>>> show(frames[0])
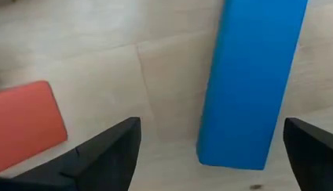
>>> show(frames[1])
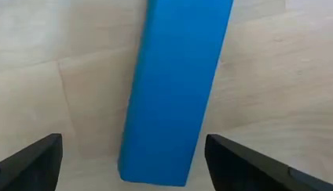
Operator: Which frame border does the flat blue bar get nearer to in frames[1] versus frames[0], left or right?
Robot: left
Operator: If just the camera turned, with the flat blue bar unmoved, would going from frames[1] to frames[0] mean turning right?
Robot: no
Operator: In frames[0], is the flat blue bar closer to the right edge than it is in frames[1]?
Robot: yes
